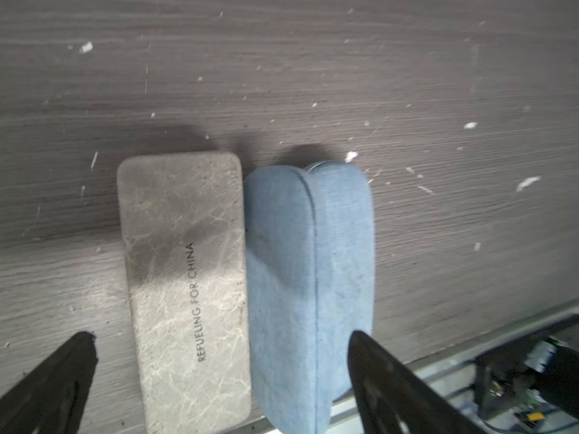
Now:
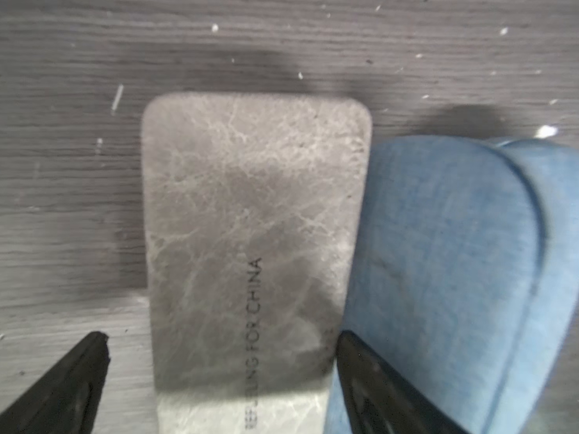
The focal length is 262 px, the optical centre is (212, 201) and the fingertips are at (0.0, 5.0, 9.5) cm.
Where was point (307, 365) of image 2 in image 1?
[230, 308]
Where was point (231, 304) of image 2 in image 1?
[178, 274]
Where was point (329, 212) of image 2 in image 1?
[226, 211]
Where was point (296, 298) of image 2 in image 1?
[216, 265]
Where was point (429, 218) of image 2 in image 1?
[274, 207]
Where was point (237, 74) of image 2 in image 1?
[169, 139]
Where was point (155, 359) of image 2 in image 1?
[134, 323]
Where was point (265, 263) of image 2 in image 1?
[195, 245]
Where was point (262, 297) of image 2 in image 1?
[196, 267]
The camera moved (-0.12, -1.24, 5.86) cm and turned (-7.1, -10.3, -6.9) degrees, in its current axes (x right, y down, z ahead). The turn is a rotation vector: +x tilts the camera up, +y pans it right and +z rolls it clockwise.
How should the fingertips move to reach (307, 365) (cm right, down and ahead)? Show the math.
In image 1: (230, 308)
Lens distortion: small
With the camera's turn undone = (230, 308) rotated by (7.1, 10.3, 6.9) degrees = (266, 278)
Disparity in y = 278 − 365 = -87 px
Pixels from centre = 278 − 201 = 77 px
Depth = (focal length × move down − pixels from centre × move ahead) ÷ disparity = (262 × (-1.24) − 77 × 5.86) ÷ (-87) = (-324.88 − 451.22) ÷ (-87) = -776.1 ÷ (-87) = 8.9 cm
Right of the camera ≈ 3.2 cm
Down from the camera ≈ 5.2 cm
Offset = (right, down, depth) − fingertips = (3.2, 5.2, 8.9) − (0.0, 5.0, 9.5) = (3.2, 0.2, -0.6) cm
Between the fingers? maybe
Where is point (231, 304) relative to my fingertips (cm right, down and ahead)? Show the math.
In image 1: (178, 274)
Lens distortion: small
With the camera's turn undone = (178, 274) rotated by (7.1, 10.3, 6.9) degrees = (219, 238)
Disparity in y = 238 − 304 = -66 px
Pixels from centre = 238 − 201 = 37 px
Depth = (focal length × move down − pixels from centre × move ahead) ÷ disparity = (262 × (-1.24) − 37 × 5.86) ÷ (-66) = (-324.88 − 216.82) ÷ (-66) = -541.7 ÷ (-66) = 8.2 cm
Right of the camera ≈ 0.6 cm
Down from the camera ≈ 3.0 cm
Offset = (right, down, depth) − fingertips = (0.6, 3.0, 8.2) − (0.0, 5.0, 9.5) = (0.6, -2.0, -1.3) cm
Between the fingers? no
